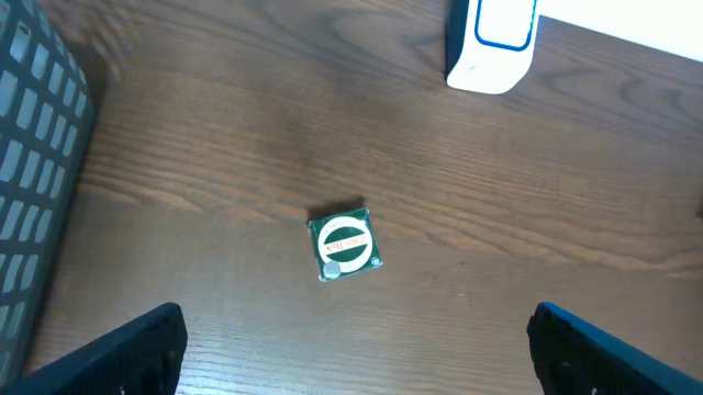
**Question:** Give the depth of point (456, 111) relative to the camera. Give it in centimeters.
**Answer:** 45.1 centimeters from the camera.

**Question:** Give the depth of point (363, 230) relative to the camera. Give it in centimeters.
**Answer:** 37.0 centimeters from the camera.

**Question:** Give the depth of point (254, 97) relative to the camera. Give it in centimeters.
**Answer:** 39.6 centimeters from the camera.

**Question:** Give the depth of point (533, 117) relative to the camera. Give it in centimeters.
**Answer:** 47.6 centimeters from the camera.

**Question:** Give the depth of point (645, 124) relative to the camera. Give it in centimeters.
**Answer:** 52.0 centimeters from the camera.

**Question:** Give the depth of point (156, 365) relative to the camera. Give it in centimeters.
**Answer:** 8.7 centimeters from the camera.

